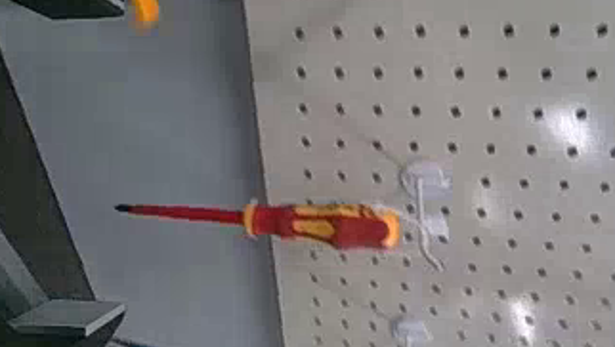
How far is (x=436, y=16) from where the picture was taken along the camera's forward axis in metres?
0.28

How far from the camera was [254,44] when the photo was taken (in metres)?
0.31

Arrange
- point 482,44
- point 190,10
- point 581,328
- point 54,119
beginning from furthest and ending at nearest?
1. point 54,119
2. point 581,328
3. point 190,10
4. point 482,44

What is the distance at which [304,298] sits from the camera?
424 mm

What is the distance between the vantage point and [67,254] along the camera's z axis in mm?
499

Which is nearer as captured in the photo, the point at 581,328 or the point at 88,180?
the point at 581,328

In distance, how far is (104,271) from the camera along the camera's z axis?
0.51 meters

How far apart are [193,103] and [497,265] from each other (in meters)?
0.31

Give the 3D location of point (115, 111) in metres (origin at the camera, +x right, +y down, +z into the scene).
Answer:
(-0.183, -0.059, 0.399)

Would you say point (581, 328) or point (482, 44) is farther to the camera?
point (581, 328)

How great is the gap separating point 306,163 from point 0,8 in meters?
0.31

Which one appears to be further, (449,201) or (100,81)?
(100,81)

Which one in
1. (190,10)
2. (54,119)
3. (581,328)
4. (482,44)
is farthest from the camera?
(54,119)

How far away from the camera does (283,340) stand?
1.663 feet

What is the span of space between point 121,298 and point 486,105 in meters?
0.48

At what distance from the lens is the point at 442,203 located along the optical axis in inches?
13.43

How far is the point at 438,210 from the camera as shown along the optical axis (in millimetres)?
345

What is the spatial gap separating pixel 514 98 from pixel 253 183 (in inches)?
9.49

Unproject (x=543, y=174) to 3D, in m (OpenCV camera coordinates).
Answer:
(0.182, 0.001, 0.312)

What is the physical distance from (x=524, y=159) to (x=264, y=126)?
0.20 metres

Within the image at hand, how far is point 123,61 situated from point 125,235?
0.669 ft

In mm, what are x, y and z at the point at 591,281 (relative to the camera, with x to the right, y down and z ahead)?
(244, 93, 348)

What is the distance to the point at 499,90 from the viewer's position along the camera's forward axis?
290mm
